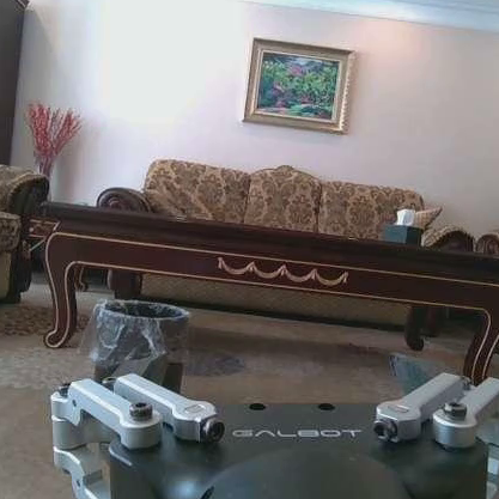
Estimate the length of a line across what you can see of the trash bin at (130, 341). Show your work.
Physical span ~ 25.5 cm
Opposite edges: (81, 341), (187, 341)
Span in the image = 187 - 81 = 106 px
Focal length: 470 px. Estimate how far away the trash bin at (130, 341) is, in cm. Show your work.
Depth = focal length * physical span / span in the image = 470 * 25.5 / 106 = 113.1 cm
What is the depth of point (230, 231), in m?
1.576
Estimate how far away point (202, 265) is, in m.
1.634
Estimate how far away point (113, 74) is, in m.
3.645
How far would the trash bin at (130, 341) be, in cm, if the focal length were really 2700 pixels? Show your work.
Depth = focal length * physical span / span in the image = 2700 * 25.5 / 106 = 649.5 cm
